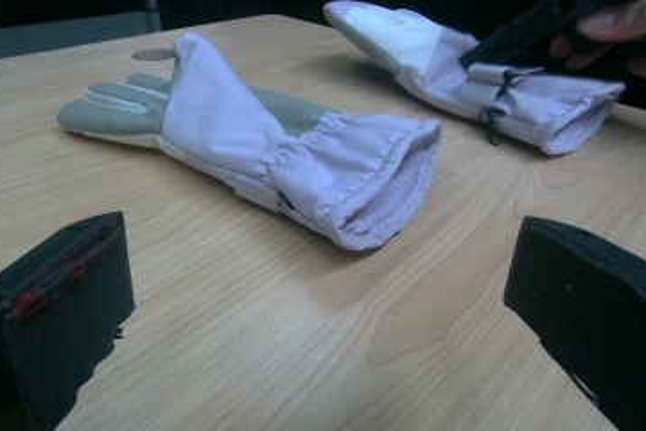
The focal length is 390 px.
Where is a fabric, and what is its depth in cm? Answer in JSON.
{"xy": [546, 110], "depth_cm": 25.2}
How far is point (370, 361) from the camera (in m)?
0.140
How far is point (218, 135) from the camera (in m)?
0.207
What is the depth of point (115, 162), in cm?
24.6
